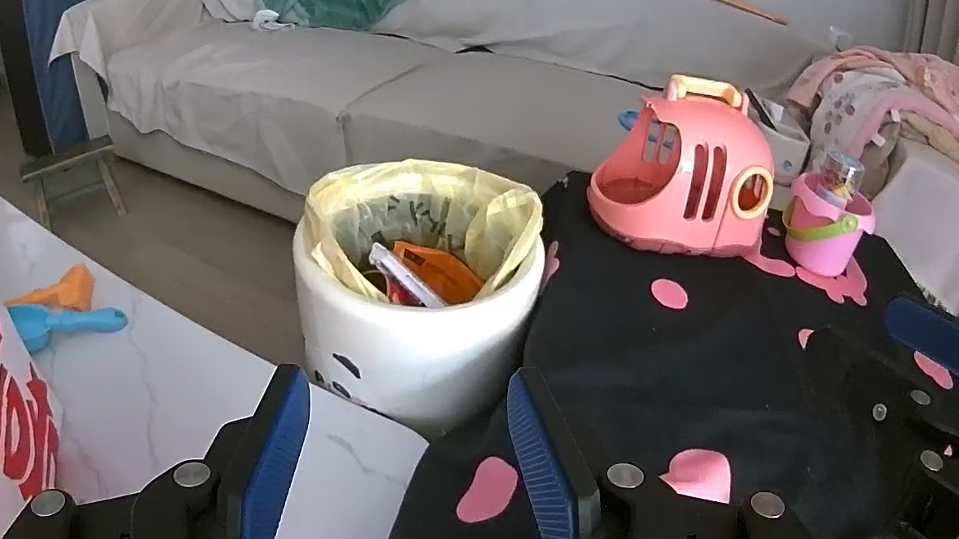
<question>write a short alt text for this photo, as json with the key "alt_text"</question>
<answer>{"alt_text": "a robot gripper in a living room, facing a lined container, some plastic toys and a covered sofa"}</answer>
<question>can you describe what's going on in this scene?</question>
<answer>it's a living room seen from just behind a gripper with two jaws, with a marble-look surface on the left and a black cloth with pink spots on the right. between them is a round container with a bag in it, and there are a few plastic toys around. behind it all is a long sofa under a pale cover, with a pile of fabric at the right end.</answer>
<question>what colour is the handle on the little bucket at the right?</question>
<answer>the bucket's handle is lime green.</answer>
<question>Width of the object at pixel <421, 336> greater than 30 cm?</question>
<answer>no</answer>
